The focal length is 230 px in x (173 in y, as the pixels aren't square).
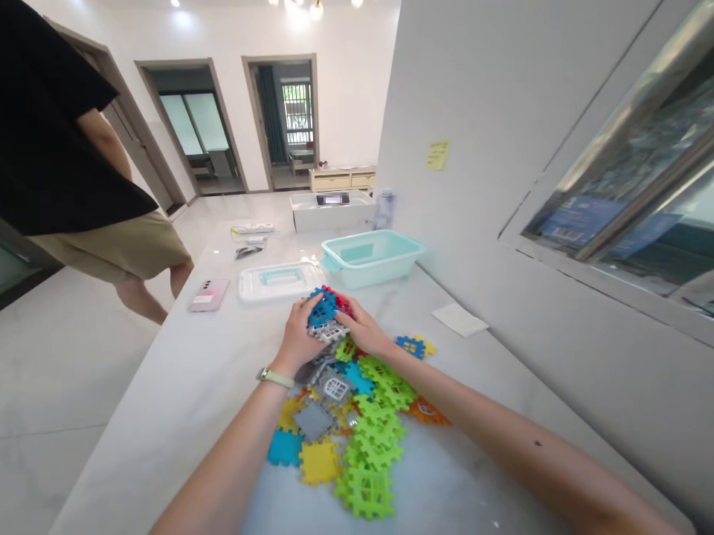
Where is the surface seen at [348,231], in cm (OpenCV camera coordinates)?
(-4.7, -22.1, 107.6)

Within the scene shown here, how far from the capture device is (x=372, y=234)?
68.8cm

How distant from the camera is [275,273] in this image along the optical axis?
2.166ft

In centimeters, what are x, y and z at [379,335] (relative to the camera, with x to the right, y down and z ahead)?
(3.3, 14.1, 37.7)

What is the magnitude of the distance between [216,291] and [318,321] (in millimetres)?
373

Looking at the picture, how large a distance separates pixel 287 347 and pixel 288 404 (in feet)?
0.386

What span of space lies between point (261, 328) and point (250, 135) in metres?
3.988

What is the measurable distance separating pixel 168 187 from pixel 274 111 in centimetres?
432.1

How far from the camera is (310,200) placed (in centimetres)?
102.4

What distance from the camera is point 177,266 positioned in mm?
996

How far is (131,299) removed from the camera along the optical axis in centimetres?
91.7

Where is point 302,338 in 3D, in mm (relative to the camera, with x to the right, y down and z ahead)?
(-89, 154, 365)

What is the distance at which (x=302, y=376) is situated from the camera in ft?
1.340

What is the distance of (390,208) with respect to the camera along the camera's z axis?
0.866 metres

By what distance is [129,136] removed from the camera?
6.707 feet

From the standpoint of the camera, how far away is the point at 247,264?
70.7cm
